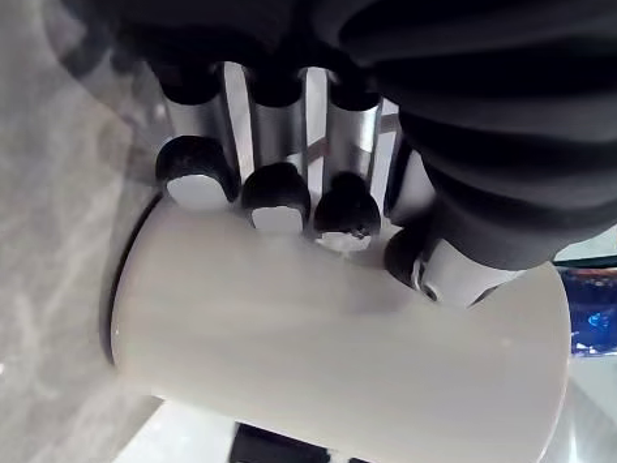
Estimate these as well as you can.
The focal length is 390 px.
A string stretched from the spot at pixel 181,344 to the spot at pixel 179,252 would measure 0.025 m.
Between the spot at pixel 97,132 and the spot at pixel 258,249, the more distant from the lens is the spot at pixel 258,249.
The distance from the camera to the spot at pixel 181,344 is 0.107 m.
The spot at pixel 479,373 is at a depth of 0.095 m.
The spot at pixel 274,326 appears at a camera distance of 0.103 m.
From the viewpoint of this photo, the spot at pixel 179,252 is 0.107 m away.
